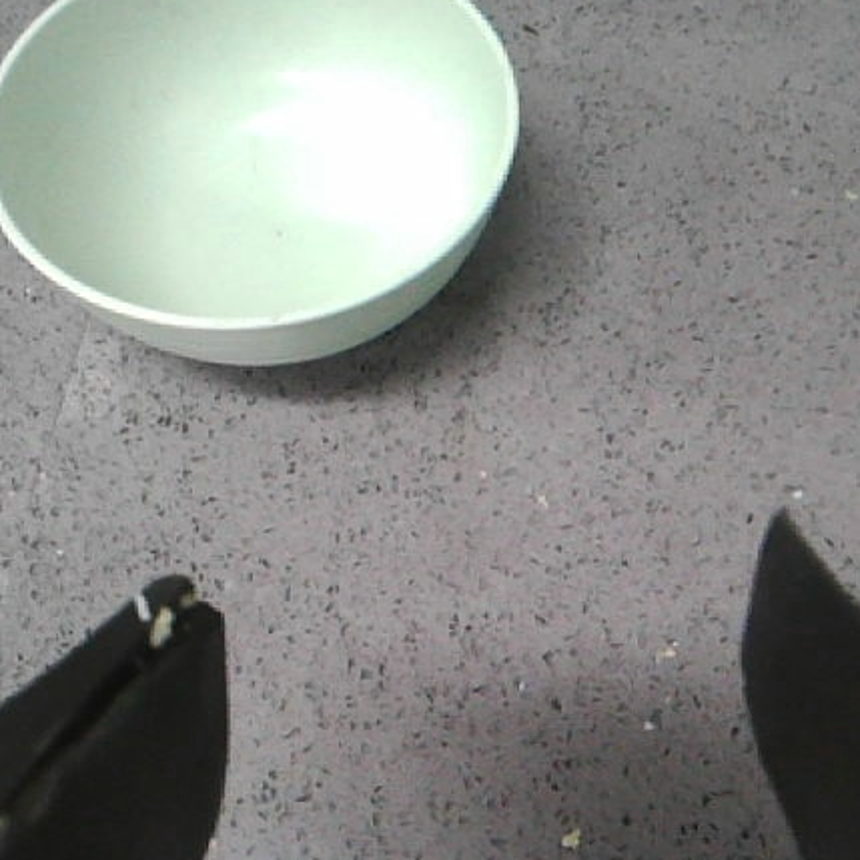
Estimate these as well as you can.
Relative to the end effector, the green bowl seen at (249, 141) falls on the left.
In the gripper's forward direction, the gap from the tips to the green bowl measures 22 centimetres.
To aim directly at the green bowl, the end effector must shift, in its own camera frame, up.
